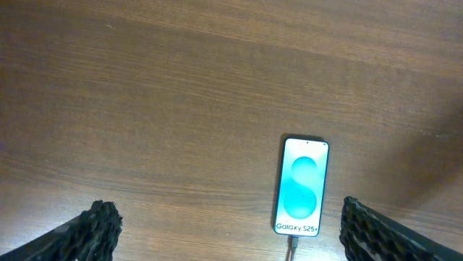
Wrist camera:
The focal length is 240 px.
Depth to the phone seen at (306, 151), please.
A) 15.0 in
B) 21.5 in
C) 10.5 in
A
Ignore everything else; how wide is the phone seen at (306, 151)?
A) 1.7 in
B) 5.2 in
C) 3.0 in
C
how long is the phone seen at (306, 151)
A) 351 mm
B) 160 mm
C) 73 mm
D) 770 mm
B
